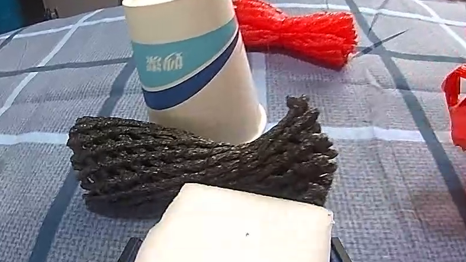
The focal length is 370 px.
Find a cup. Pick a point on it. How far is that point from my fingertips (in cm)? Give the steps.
Where the fingertips would meet: at (230, 250), depth ≈ 13.1 cm
Cup: at (189, 55), depth ≈ 16.0 cm
Ahead = object depth - fingertip depth = 16.0 - 13.1 = 2.9 cm
Right of the fingertips ≈ -1.8 cm
Down from the fingertips ≈ -8.0 cm
Total distance = √(ahead² + right² + down²) = √(2.9² + (-1.8)² + (-8.0)²) = 8.7 cm
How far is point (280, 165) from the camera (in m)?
0.143
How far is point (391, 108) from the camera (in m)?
0.221
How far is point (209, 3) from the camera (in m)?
0.155
